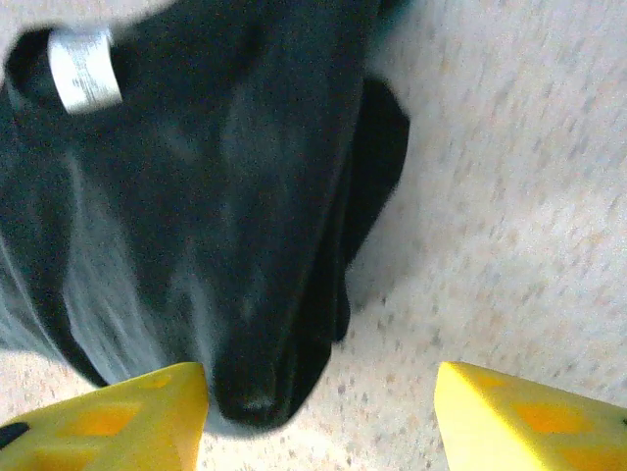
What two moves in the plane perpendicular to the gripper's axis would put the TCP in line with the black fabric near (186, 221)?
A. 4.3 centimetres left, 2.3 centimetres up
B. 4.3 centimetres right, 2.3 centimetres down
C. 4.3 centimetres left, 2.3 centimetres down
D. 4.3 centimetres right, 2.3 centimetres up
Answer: A.
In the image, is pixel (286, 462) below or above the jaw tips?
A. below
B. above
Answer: A.
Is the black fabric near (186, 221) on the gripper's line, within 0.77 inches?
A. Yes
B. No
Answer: B.
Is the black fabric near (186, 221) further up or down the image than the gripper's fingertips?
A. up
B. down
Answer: A.
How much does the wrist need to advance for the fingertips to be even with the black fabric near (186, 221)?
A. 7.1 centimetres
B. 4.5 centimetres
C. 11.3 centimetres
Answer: B.
